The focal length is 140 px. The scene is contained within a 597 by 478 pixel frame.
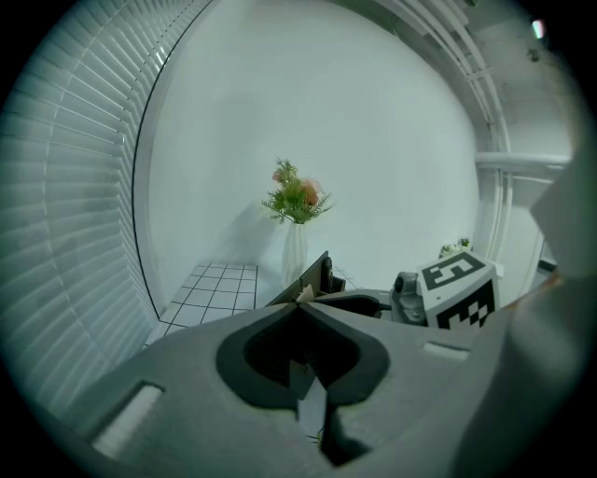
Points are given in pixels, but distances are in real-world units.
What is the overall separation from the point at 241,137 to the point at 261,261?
0.485 meters

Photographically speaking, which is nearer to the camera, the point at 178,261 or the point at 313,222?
the point at 178,261

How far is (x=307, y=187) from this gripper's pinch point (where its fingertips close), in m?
0.289

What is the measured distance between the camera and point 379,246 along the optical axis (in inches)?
27.83

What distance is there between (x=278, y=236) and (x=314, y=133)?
17.57 inches

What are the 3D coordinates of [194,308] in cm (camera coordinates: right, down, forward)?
(-25.2, 17.1, 27.4)

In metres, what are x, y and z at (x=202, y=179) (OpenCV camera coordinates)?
(-0.346, -0.211, 0.431)

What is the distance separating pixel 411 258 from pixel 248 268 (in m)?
1.017

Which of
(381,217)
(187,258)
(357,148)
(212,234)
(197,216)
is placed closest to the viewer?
(187,258)

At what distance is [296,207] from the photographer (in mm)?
355

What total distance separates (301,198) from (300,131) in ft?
1.113

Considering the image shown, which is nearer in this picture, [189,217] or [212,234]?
[189,217]

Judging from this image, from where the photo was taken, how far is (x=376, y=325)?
2.51 inches

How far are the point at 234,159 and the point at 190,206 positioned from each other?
0.226m

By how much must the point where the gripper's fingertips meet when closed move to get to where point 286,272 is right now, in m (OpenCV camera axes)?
(-0.043, 0.048, 0.297)

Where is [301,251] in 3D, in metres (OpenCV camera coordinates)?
(0.009, 0.037, 0.381)

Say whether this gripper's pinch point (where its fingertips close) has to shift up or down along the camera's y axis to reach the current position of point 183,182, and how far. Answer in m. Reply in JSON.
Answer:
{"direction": "up", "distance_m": 0.213}

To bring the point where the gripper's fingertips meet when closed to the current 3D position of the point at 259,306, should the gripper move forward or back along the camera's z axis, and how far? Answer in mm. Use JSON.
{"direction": "forward", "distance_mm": 227}

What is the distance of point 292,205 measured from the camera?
35.2 centimetres

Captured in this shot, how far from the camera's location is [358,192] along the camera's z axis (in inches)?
23.57

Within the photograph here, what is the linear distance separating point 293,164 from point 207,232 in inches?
16.45

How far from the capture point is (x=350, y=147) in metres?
0.538

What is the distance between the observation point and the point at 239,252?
53.0 centimetres

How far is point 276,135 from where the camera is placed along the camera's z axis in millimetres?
458

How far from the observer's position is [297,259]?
1.261 feet

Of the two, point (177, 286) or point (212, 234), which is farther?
point (212, 234)

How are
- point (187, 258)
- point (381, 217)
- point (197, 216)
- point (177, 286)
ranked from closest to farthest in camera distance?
point (177, 286) < point (187, 258) < point (197, 216) < point (381, 217)
